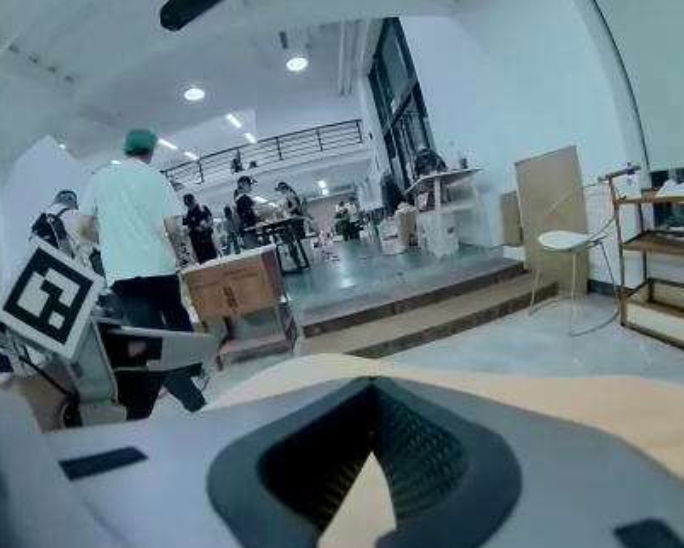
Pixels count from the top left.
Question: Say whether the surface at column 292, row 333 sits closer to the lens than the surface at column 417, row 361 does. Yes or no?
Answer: No.

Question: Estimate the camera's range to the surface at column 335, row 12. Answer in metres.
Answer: 1.60 m.

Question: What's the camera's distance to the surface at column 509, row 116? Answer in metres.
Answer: 1.59 m.

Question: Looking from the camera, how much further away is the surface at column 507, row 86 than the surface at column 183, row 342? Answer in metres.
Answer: 1.25 m.

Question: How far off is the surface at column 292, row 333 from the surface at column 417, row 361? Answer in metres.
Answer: 0.99 m.

